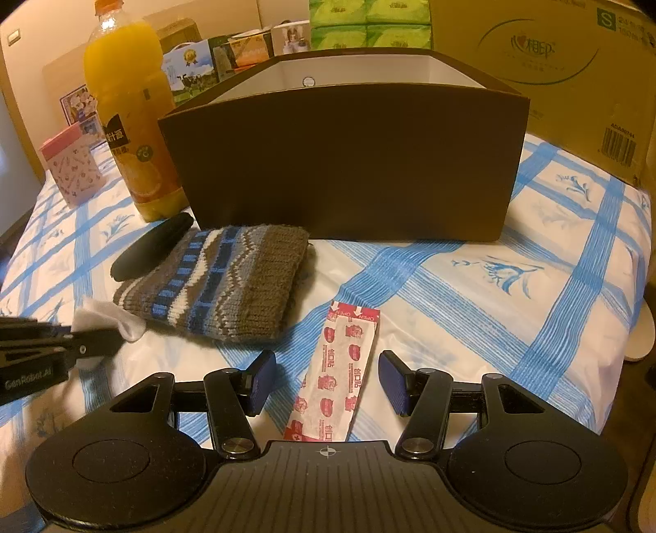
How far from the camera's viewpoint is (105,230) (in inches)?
12.02

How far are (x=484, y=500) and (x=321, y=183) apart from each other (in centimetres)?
19.0

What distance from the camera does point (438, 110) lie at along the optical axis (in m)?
0.147

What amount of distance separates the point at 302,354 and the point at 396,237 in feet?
0.363

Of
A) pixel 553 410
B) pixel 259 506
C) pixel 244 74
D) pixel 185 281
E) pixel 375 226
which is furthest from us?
pixel 244 74

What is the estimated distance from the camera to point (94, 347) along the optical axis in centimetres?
16.3

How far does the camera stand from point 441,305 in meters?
0.177

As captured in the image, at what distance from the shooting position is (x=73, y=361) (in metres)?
0.147

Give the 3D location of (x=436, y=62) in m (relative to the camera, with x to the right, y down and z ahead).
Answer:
(0.152, -0.310, 0.331)

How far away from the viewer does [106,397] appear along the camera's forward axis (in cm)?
15.6

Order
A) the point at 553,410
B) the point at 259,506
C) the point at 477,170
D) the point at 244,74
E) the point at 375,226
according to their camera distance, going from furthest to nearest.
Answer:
the point at 244,74 → the point at 375,226 → the point at 477,170 → the point at 553,410 → the point at 259,506

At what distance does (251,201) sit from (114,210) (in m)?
0.270

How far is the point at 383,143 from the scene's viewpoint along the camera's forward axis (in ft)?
0.551

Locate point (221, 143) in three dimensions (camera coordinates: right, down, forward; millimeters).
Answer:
(-70, -90, 177)

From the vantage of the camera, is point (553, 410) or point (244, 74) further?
point (244, 74)

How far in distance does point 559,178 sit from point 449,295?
0.263 meters

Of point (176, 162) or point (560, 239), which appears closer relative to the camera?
point (176, 162)

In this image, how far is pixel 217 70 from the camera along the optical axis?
0.709 m

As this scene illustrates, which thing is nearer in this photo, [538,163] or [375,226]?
[375,226]

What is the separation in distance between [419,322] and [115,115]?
0.319 m

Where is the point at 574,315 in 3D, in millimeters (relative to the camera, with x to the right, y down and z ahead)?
(164, 22, 155)

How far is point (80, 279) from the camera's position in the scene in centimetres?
24.6

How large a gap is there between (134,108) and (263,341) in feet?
0.823
